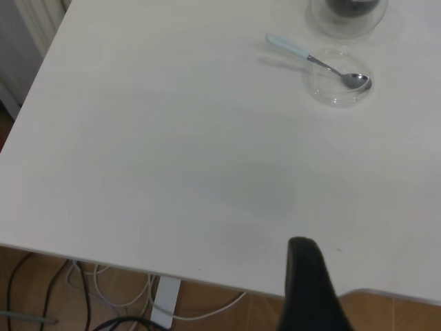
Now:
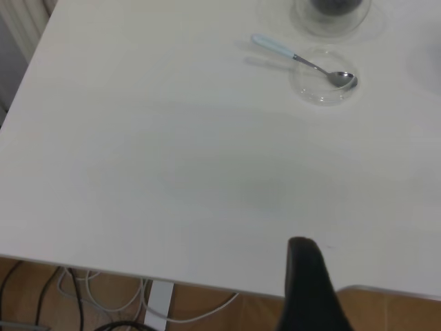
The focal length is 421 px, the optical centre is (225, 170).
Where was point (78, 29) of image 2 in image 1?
[93, 26]
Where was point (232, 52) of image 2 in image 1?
[246, 52]
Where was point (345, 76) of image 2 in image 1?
[359, 78]
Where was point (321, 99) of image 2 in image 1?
[334, 101]
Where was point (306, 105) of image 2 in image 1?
[319, 107]
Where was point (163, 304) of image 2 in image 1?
[170, 301]
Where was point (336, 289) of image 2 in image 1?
[344, 293]
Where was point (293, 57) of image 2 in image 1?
[307, 58]
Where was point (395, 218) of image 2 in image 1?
[406, 223]
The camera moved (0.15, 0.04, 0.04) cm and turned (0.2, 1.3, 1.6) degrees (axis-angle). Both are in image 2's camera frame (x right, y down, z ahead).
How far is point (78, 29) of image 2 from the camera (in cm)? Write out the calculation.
Same point in image 1: (93, 26)
Lens distortion: small
Without the rotation = (93, 26) rotated by (-0.2, -1.3, -1.6) degrees = (79, 30)
Disparity in x = 79 − 78 = 1 px, too small to triangulate
Depth ≈ 60.0 cm
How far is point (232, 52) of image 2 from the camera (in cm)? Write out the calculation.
Same point in image 1: (246, 52)
Lens distortion: small
Without the rotation = (246, 52) rotated by (-0.2, -1.3, -1.6) degrees = (233, 53)
Disparity in x = 233 − 232 = 1 px, too small to triangulate
Depth ≈ 58.3 cm
